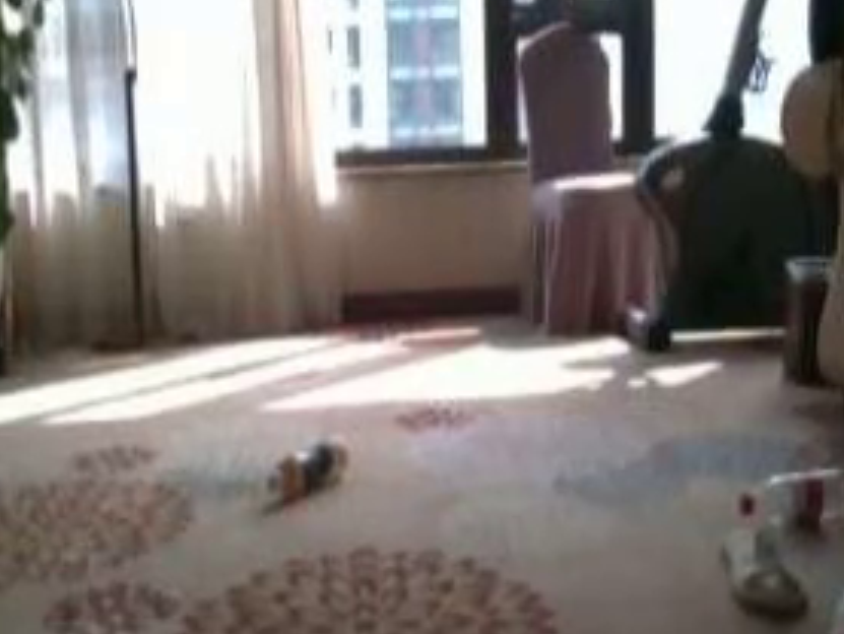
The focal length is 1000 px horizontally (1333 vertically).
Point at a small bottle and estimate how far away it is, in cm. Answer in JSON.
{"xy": [318, 464], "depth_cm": 208.2}
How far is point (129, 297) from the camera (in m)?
3.983
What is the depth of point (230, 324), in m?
4.040
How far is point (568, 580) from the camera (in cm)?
162.4
